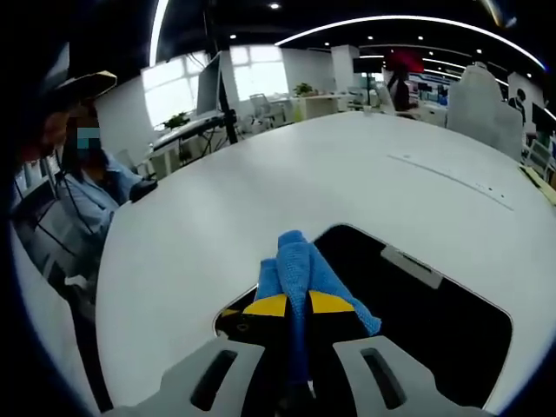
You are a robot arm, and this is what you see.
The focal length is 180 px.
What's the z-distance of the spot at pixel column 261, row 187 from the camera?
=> 28 cm
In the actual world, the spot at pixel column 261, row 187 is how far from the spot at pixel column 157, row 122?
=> 456 cm
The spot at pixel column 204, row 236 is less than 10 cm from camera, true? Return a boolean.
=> False
